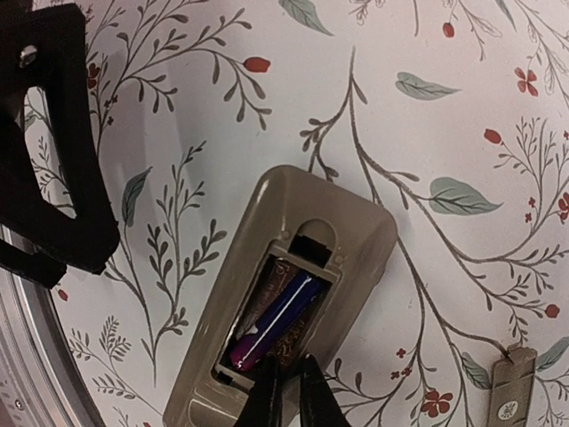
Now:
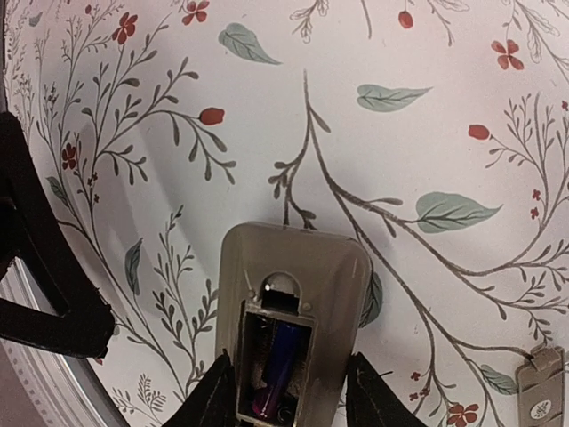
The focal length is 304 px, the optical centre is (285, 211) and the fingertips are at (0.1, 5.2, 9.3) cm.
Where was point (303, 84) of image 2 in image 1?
[350, 58]
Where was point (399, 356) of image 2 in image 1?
[390, 329]
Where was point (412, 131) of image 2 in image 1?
[438, 121]
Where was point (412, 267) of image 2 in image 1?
[418, 241]
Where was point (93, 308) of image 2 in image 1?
[104, 220]
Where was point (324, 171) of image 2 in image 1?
[354, 136]
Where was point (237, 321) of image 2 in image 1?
[257, 262]
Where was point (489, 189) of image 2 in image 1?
[494, 186]
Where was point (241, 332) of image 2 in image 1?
[256, 274]
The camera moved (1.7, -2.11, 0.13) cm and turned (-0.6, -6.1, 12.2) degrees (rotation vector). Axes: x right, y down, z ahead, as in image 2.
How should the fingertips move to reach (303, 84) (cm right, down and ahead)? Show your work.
Match in image 1: (350, 58)
Lens distortion: too large to triangulate
Depth ≈ 10.4 cm
Right of the camera ≈ 0.6 cm
Down from the camera ≈ -4.6 cm
From the fingertips = (right, down, depth) - fingertips = (0.6, -4.6, 10.4) - (0.1, 5.2, 9.3) = (0.5, -9.8, 1.1) cm
Would the fingertips close on that exact spot? no
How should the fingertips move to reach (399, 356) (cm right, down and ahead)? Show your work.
Match in image 1: (390, 329)
Lens distortion: too large to triangulate
Depth ≈ 10.0 cm
Right of the camera ≈ 4.3 cm
Down from the camera ≈ 5.4 cm
From the fingertips = (right, down, depth) - fingertips = (4.3, 5.4, 10.0) - (0.1, 5.2, 9.3) = (4.2, 0.2, 0.7) cm
Would the fingertips close on that exact spot? maybe
